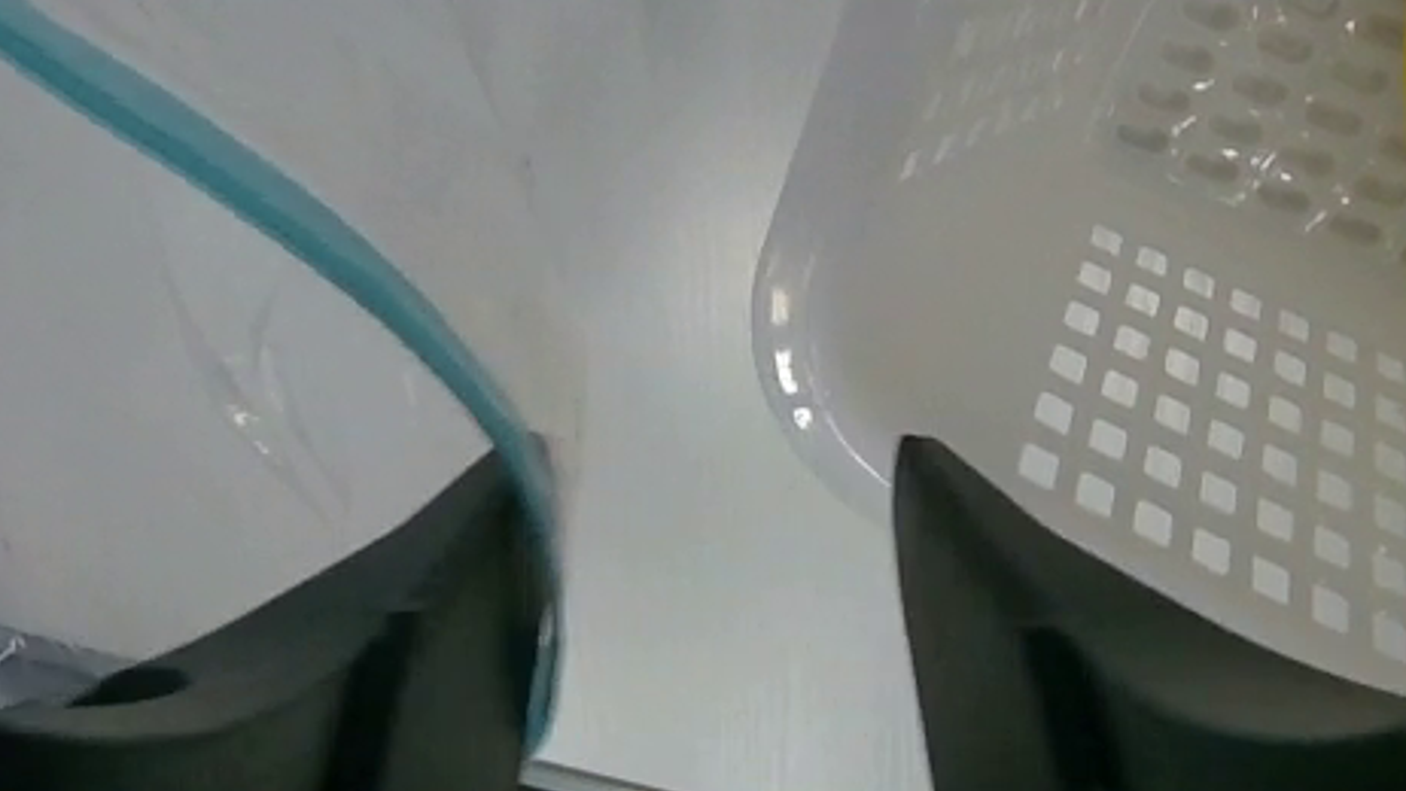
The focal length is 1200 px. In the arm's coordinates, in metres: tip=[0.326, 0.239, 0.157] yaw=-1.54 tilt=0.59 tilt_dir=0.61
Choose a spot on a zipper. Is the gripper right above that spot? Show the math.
Zipper: pixel (208, 159)
Where the gripper would land: (811, 339)
Error right in the picture: about -0.212 m
Error up in the picture: about -0.015 m (measured in the arm's xy plane; from this camera angle, the point appears above the landing spot)
Picture right, in the arm's axes = (cos(yaw), sin(yaw)) = (cos(-1.54), sin(-1.54)) = (0.031, -1.000)
Picture up, in the arm's axes = (-sin(yaw), cos(yaw)) = (1.000, 0.031)
Move = error right * picture right + error up * picture up = -0.212 * (0.031, -1.000) + (-0.015) * (1.000, 0.031) = (-0.022, 0.212) m
Goal = tip + move = (0.326, 0.239) + (-0.022, 0.212) = (0.304, 0.451) m
Distance to move = sqrt((-0.022)^2 + 0.212^2) = 0.213 m
Lined up (within 0.02 m)? 0.213 >= 0.02, so no
